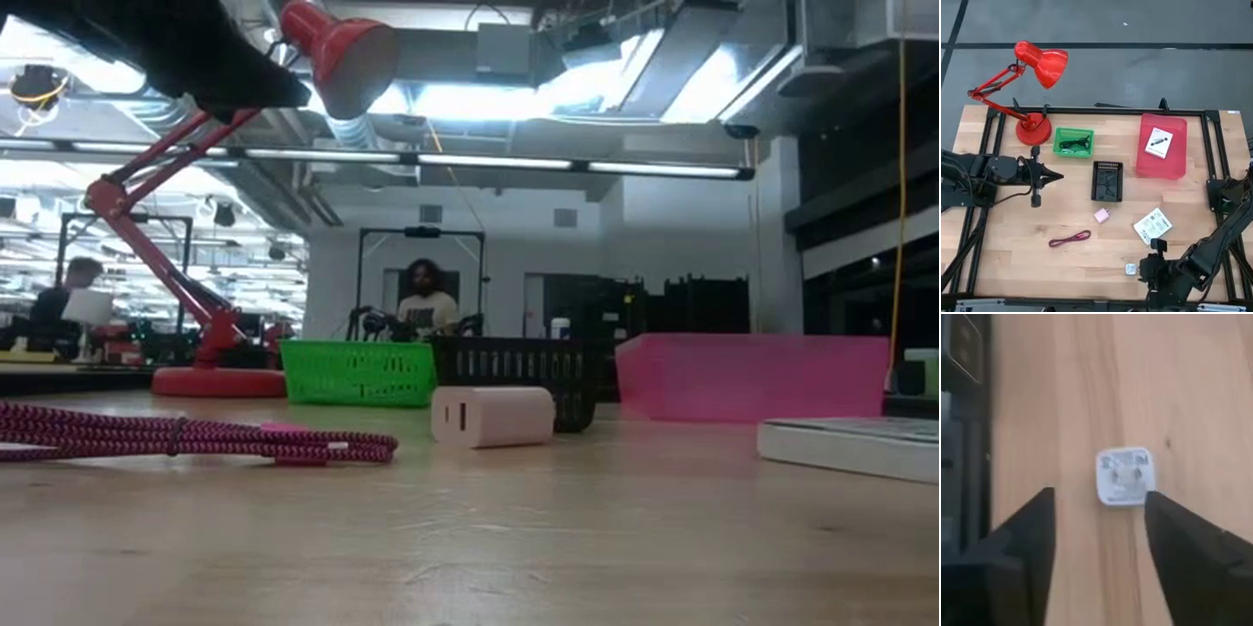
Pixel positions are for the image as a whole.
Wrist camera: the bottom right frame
Question: left or right of the gripper, the tiny white cube @ (1126, 475)?
Answer: right

Question: How far in the gripper's pointing direction does the tiny white cube @ (1126, 475) lie beyond the fingertips? Roughly is fine.
Answer: 6 centimeters

